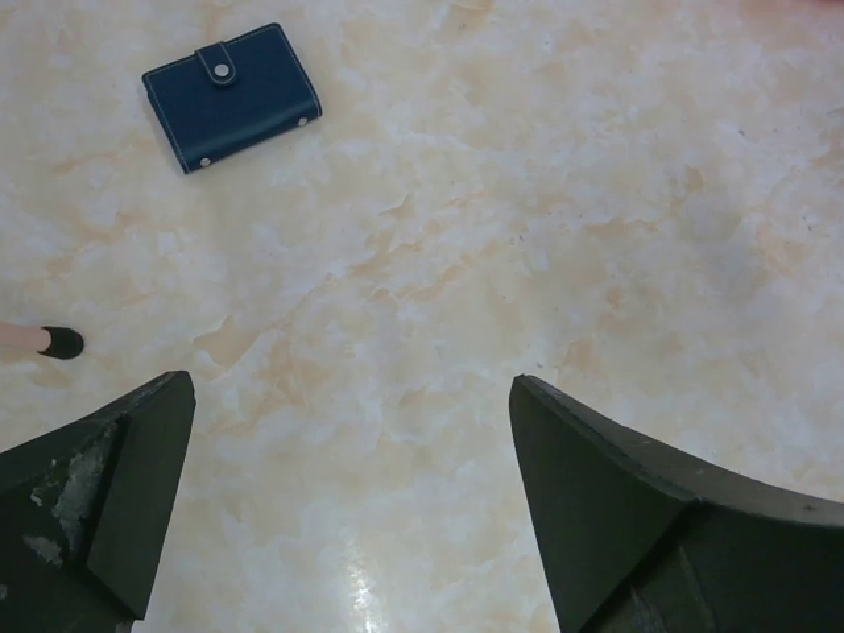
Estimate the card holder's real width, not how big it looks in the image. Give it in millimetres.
103
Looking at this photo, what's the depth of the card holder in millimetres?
388
